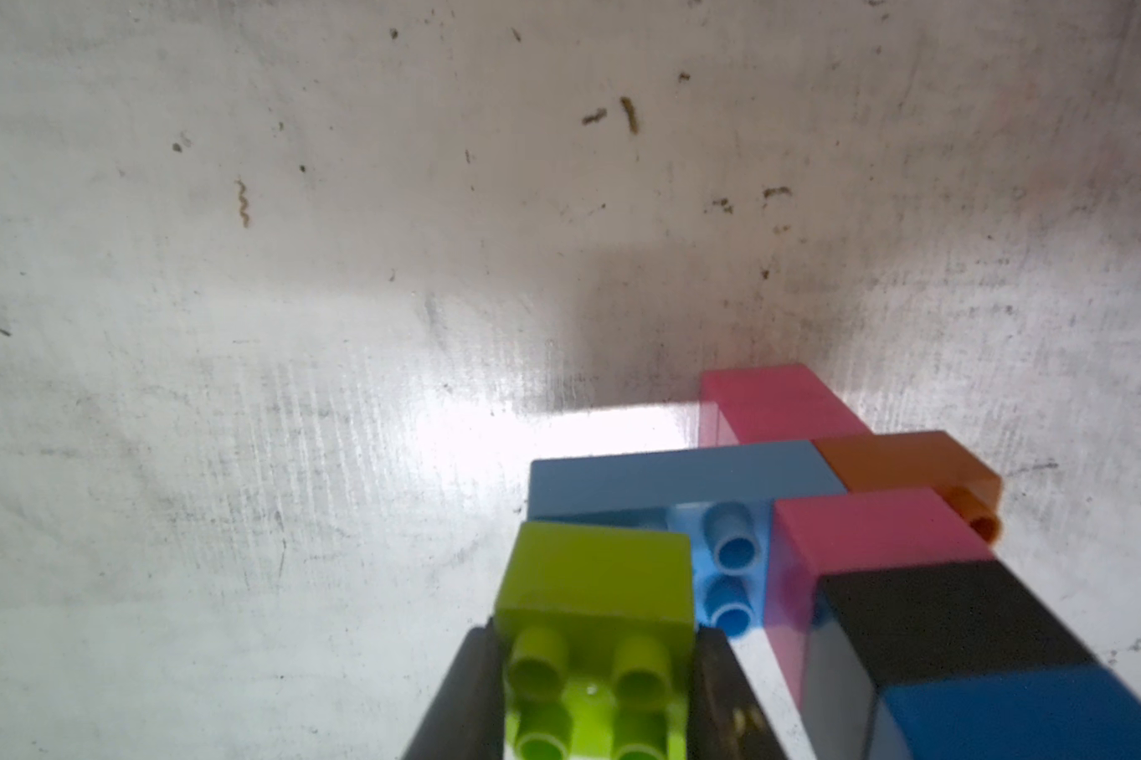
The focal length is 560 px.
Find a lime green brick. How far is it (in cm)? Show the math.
Pixel: (596, 594)
Endpoints: (506, 645), (690, 660)
Size in pixels = sqrt((690 - 506)^2 + (660 - 645)^2) = 185 px
Actual size: about 2.9 cm
Distance = focal length * actual size / size in pixels = 560 * 2.9 / 185 = 8.8 cm
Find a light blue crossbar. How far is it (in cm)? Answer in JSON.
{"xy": [663, 477], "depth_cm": 11.9}
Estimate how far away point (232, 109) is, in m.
0.13
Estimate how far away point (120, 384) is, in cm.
15.0
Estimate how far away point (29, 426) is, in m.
0.15
